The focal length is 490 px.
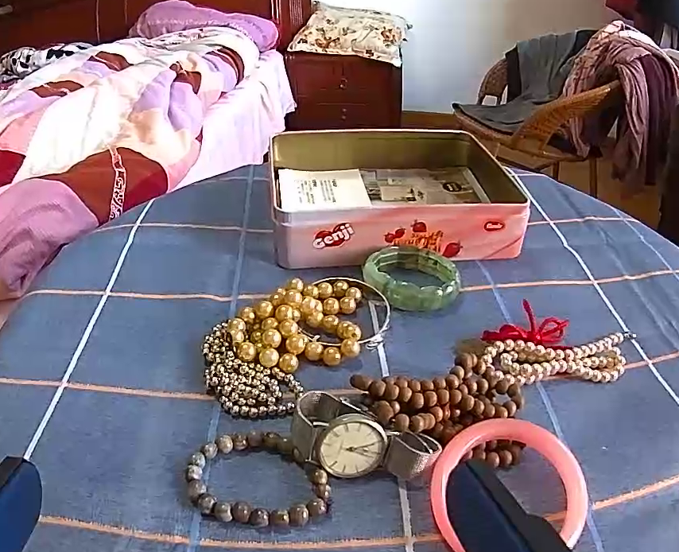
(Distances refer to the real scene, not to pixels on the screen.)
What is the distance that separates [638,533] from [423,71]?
8.511ft

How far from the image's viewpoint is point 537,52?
4.760 ft

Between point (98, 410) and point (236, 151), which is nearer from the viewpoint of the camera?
point (98, 410)

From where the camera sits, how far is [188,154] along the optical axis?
914 mm

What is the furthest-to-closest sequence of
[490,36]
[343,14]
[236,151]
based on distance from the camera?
[490,36] → [343,14] → [236,151]

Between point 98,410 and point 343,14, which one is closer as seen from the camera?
point 98,410

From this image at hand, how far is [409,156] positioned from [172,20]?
6.344 feet

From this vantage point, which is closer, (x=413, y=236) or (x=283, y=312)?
(x=283, y=312)

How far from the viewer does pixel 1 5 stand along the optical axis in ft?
6.828

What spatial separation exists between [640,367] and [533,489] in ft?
0.431

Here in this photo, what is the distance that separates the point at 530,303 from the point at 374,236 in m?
0.123

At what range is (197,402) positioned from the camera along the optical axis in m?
0.246

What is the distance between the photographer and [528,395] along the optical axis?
0.851 ft

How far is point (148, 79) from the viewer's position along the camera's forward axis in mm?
983

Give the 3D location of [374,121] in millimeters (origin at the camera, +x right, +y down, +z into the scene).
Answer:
(188, -735, 2260)

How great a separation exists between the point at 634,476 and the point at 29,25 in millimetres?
3085

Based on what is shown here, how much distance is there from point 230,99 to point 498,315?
130.4cm

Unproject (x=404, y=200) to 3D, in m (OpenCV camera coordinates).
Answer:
(0.061, -0.069, 0.444)

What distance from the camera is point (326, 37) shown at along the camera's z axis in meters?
2.071

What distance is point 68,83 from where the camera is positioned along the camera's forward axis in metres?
1.189

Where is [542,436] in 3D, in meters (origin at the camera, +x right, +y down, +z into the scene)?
(0.103, 0.075, 0.218)

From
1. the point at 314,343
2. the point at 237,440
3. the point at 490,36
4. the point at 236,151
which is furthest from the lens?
the point at 490,36

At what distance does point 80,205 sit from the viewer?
61.4cm
